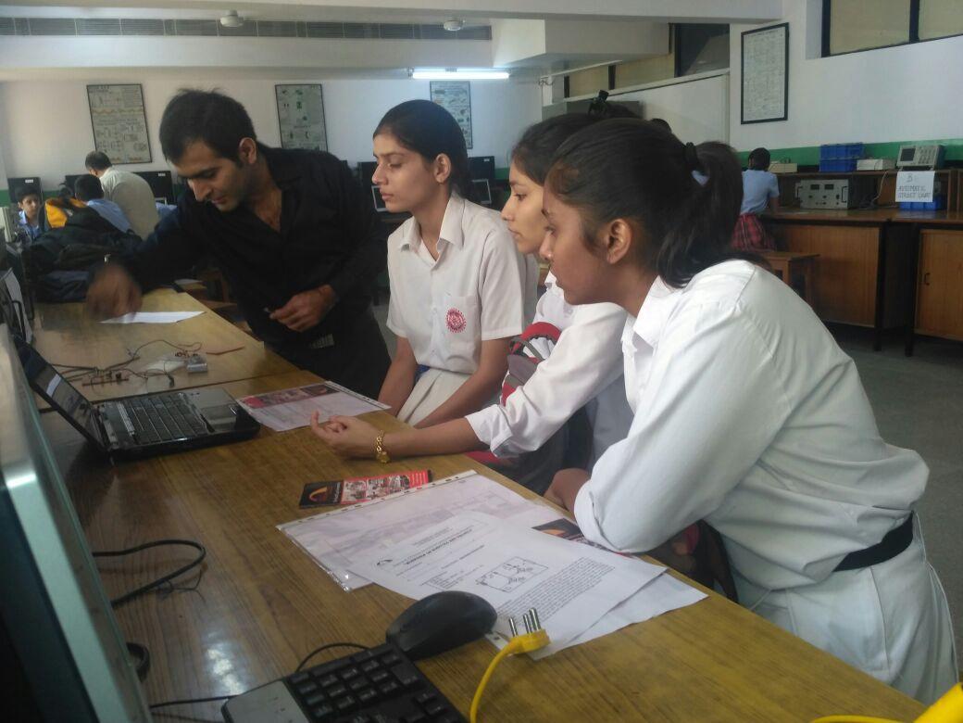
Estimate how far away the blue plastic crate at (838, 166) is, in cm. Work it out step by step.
Opposite edges: (818, 165), (856, 165)
Real span ≈ 31.0 cm
Apparent span = 856 - 818 = 38 px
Focal length ≈ 840 px
Distance from the camera = focal length × real span / apparent span = 840 × 31.0 / 38 = 685.3 cm
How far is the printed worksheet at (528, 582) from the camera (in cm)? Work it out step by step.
Opposite edges: (355, 569), (663, 571)
Real span ≈ 36.4 cm
Apparent span = √((663 - 355)² + (571 - 569)²) = 308 px
Distance from the camera = focal length × real span / apparent span = 840 × 36.4 / 308 = 99.3 cm
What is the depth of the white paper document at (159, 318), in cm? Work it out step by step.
Opposite edges: (103, 323), (203, 312)
Real span ≈ 36.3 cm
Apparent span = √((203 - 103)² + (323 - 312)²) = 101 px
Distance from the camera = focal length × real span / apparent span = 840 × 36.3 / 101 = 301.9 cm
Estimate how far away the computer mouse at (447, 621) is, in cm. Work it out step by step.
Opposite edges: (388, 643), (490, 603)
Real span ≈ 11.0 cm
Apparent span = √((490 - 388)² + (643 - 603)²) = 110 px
Distance from the camera = focal length × real span / apparent span = 840 × 11.0 / 110 = 84.0 cm
